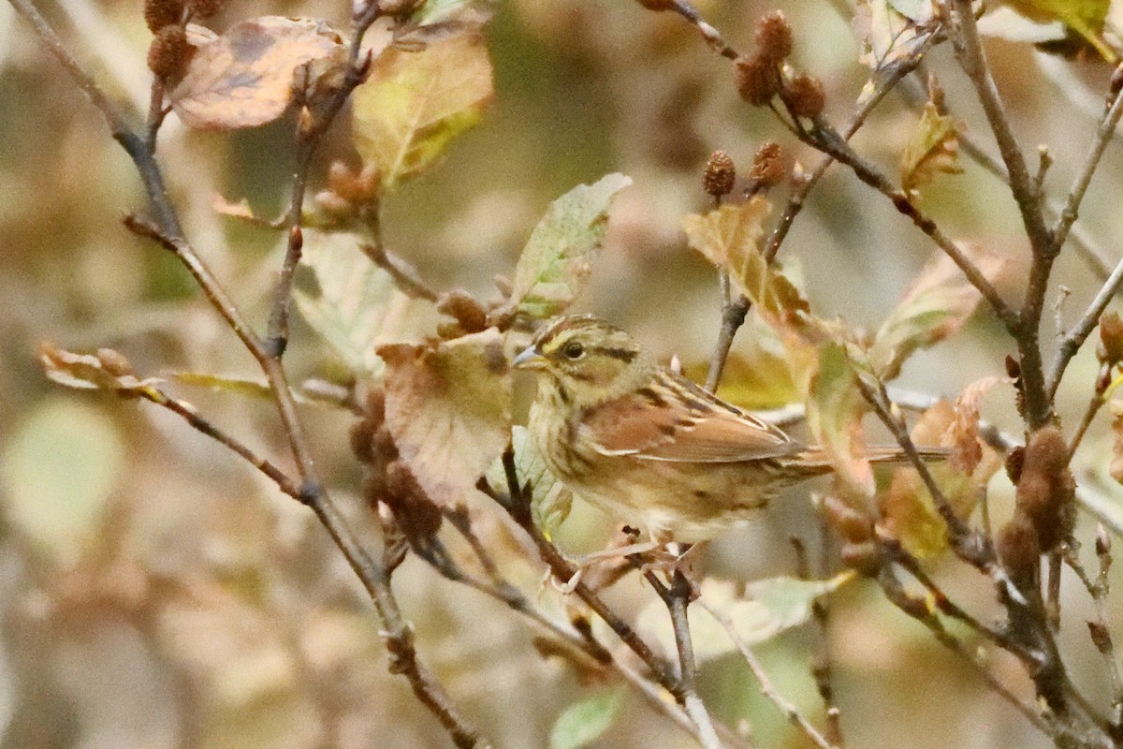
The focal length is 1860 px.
Q1. What's the end-to-end length of the bird perched on branch (centimetres)?
A1. 14.9 centimetres.

Q2. What's the end-to-end length of the pale mottled leaf at <739, 612> (centimetres)?
A2. 6.9 centimetres.

Q3. Determine the physical width of the twig at <797, 202>. Measure in centimetres.
A3. 0.4 centimetres.

